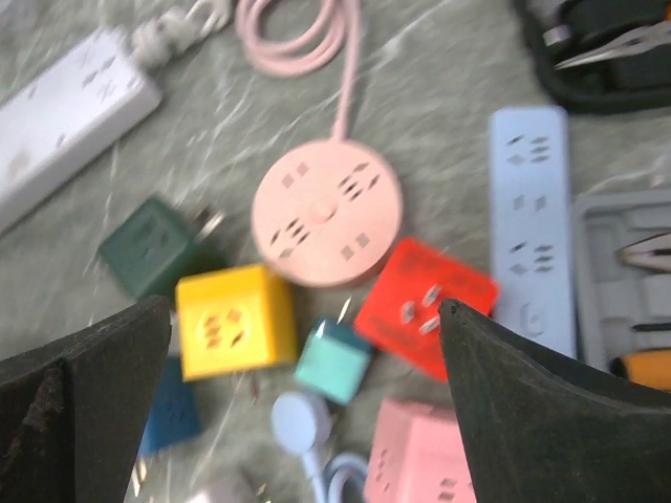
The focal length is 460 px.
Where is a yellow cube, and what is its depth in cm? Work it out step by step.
Pixel: (232, 301)
Opposite edges: (226, 270), (242, 369)
Apparent size = √((242 − 226)² + (369 − 270)²) = 100 px
Actual size ≈ 5.9 cm
Distance = focal length × actual size ÷ apparent size = 460 × 5.9 ÷ 100 = 27.1 cm
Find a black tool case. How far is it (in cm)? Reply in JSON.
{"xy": [646, 81], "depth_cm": 28.0}
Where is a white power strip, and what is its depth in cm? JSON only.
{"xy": [93, 94], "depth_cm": 35.9}
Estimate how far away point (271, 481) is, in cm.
30.0
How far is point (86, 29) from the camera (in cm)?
41.9
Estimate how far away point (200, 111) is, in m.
0.374
